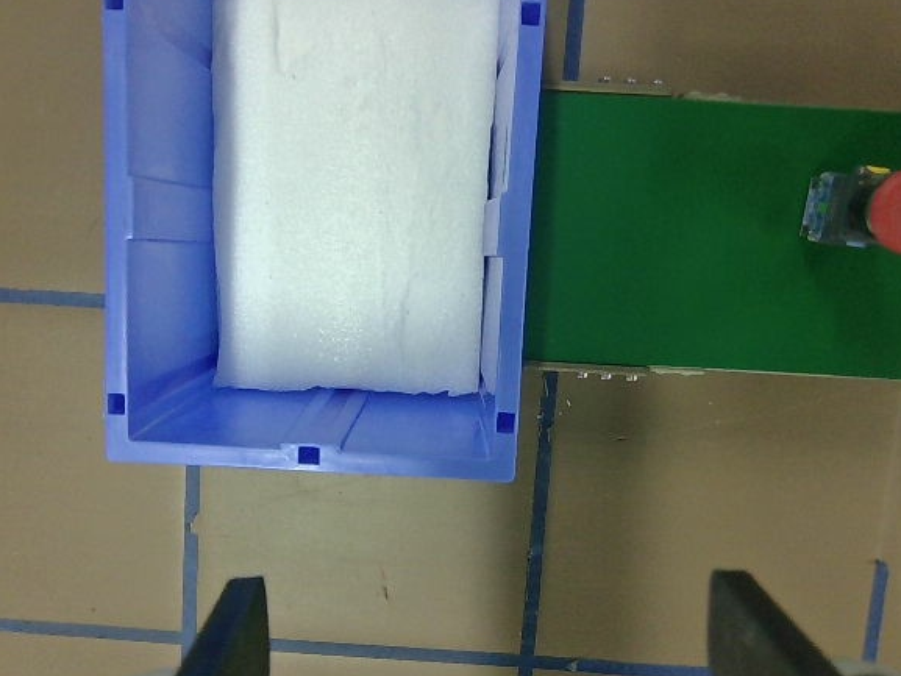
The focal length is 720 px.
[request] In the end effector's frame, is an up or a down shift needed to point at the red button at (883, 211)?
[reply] up
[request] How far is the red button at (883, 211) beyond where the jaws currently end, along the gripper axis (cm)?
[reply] 17.4
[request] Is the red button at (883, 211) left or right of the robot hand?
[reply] right
